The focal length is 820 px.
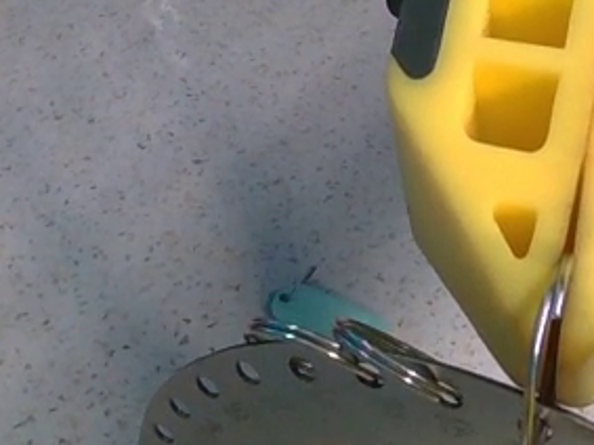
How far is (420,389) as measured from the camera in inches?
4.92

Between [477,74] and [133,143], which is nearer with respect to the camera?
[477,74]

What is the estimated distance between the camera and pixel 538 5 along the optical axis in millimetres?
96

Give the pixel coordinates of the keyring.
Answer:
(408, 376)

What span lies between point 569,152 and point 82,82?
15.91 inches

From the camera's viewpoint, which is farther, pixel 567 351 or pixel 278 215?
pixel 278 215

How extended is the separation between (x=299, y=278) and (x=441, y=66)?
24.9cm

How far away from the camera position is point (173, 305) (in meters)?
0.334

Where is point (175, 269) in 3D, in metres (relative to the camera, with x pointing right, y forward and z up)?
(-0.049, 0.349, -0.019)

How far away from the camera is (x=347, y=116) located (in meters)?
0.425

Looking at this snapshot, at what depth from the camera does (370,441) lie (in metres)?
0.137

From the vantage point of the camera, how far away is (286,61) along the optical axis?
46.9cm

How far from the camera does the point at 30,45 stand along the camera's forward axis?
19.42 inches

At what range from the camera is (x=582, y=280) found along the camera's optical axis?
0.084 m

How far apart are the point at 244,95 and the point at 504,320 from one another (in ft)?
1.207

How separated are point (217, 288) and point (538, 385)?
0.848ft

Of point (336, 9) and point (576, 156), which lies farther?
point (336, 9)

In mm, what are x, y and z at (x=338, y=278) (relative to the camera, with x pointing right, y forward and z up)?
(18, 339, -23)
